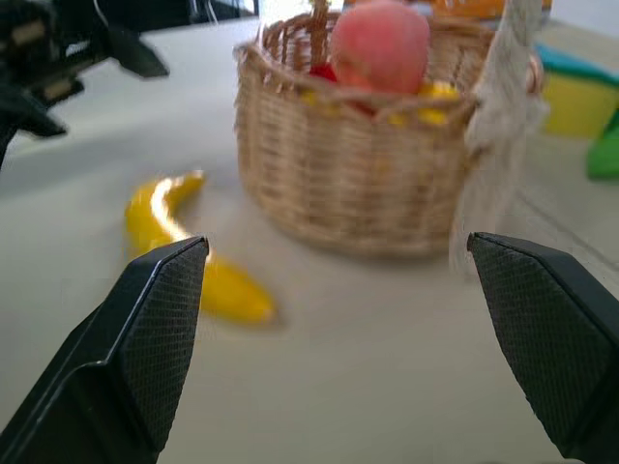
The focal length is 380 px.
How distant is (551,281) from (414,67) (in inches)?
8.77

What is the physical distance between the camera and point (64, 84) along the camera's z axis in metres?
0.274

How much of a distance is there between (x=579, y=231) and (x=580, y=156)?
0.112 metres

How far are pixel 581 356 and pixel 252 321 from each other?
17.2cm

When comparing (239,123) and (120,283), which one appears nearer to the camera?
(120,283)

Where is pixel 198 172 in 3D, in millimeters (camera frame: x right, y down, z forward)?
(-92, -51, 332)

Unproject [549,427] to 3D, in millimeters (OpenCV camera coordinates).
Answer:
(45, 36, 69)

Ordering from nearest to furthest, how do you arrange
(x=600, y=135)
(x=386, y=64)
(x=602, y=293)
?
(x=602, y=293)
(x=386, y=64)
(x=600, y=135)

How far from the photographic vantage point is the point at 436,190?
0.677 feet

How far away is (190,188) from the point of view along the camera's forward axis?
29.5cm

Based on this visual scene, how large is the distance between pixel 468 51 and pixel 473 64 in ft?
0.035

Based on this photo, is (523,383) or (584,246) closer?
(523,383)

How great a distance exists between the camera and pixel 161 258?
0.253 feet

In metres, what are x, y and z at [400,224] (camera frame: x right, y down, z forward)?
(0.056, -0.003, 0.222)

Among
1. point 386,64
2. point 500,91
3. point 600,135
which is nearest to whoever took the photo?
point 500,91

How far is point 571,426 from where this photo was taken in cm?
6.4

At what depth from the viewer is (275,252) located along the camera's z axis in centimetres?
25.9

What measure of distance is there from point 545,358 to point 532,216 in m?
0.254

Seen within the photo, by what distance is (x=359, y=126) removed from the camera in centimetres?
18.9

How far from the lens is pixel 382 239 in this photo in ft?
0.756

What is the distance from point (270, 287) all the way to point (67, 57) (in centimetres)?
21.3

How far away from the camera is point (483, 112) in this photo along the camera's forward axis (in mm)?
173
